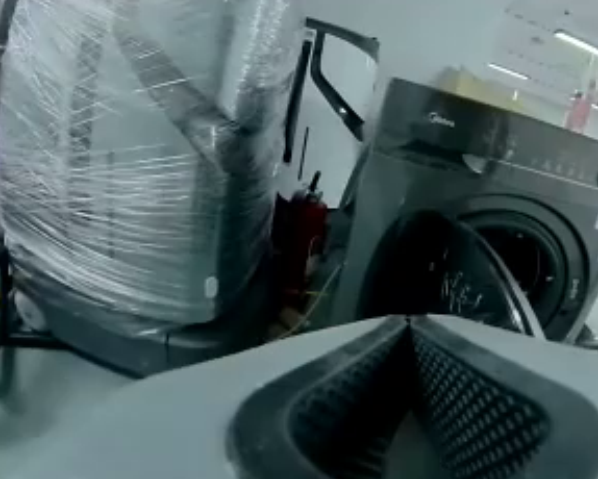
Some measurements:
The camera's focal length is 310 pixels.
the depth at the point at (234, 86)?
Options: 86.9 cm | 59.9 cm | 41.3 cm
59.9 cm
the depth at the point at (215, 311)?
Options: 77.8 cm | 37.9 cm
77.8 cm
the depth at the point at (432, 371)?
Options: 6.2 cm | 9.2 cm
9.2 cm
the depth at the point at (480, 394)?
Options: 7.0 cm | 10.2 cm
7.0 cm
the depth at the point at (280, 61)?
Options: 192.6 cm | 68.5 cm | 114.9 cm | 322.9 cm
68.5 cm
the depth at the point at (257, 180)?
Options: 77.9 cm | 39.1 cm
77.9 cm
